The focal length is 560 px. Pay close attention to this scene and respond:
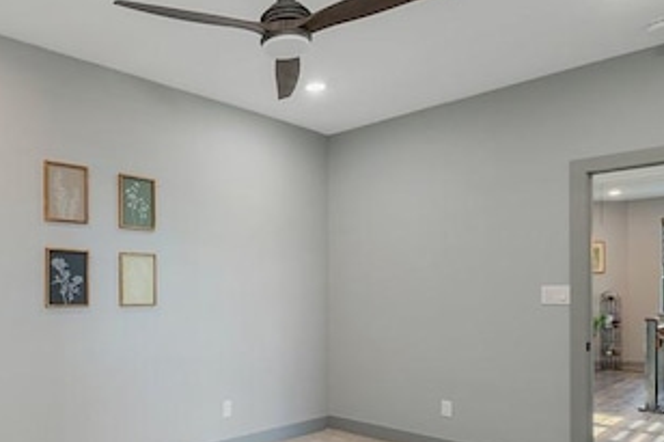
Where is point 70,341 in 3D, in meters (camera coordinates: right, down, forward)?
(-1.60, 0.73, 3.11)

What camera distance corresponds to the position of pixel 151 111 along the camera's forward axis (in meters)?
3.82

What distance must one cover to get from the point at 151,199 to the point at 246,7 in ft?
4.70

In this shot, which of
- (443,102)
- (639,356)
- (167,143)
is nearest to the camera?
(167,143)

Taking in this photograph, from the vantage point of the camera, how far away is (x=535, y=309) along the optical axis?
13.9ft

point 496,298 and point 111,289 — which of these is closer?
point 111,289

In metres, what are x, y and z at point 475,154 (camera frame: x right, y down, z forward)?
(0.98, -0.46, 4.60)

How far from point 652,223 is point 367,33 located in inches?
335

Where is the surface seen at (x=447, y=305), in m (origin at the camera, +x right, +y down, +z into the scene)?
(0.83, 0.67, 4.58)

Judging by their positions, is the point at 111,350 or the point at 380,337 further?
the point at 380,337

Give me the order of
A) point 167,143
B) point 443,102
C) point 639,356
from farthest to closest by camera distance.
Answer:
point 639,356
point 443,102
point 167,143

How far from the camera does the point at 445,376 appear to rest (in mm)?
4502

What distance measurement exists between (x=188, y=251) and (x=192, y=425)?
1281 millimetres

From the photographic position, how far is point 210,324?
4.06m

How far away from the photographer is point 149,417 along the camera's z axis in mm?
3511

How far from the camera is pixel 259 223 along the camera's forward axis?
15.1ft

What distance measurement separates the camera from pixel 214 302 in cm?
412

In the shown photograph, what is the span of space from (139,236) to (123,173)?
426 mm

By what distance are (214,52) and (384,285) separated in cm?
242

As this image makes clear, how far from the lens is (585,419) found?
3947 millimetres

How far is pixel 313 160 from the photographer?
524cm

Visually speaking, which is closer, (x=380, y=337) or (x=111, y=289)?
(x=111, y=289)

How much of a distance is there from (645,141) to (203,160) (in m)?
2.79
